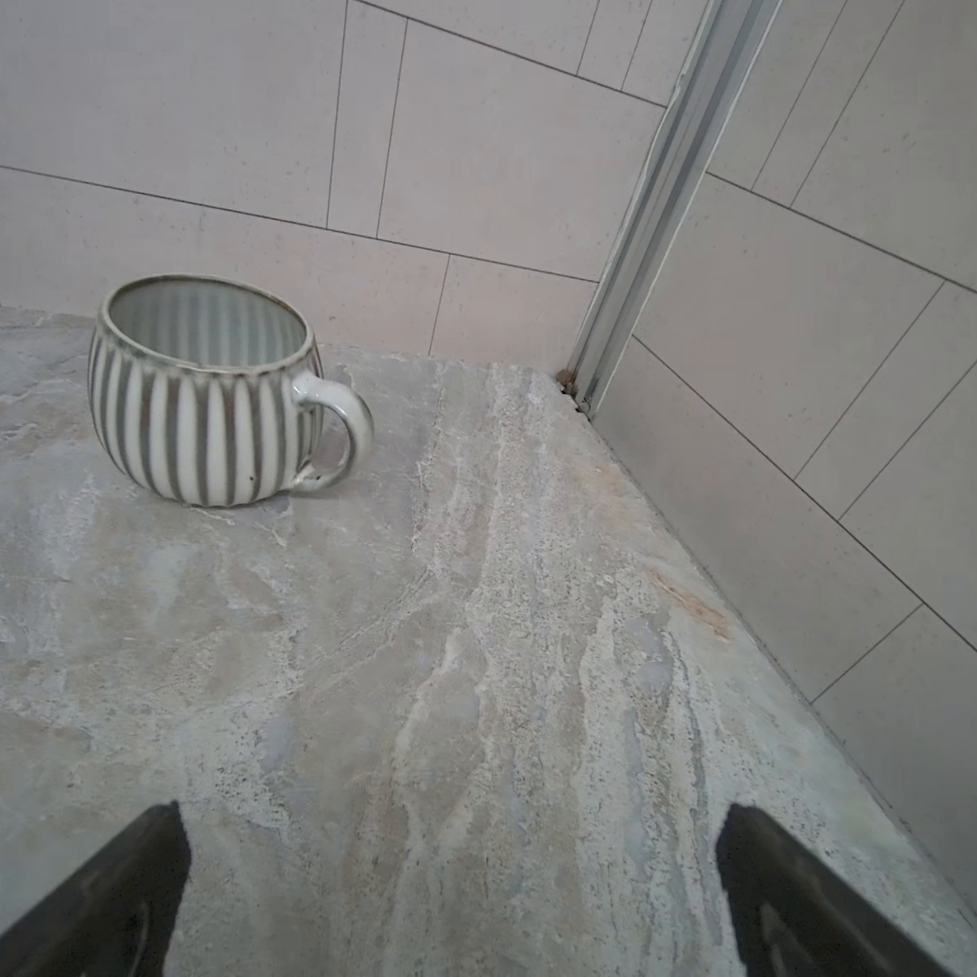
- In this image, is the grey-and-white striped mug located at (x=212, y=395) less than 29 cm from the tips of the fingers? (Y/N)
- Y
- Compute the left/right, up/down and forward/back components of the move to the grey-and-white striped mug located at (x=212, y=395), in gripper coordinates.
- 9.1 cm to the left, 3.3 cm up, 15.7 cm forward
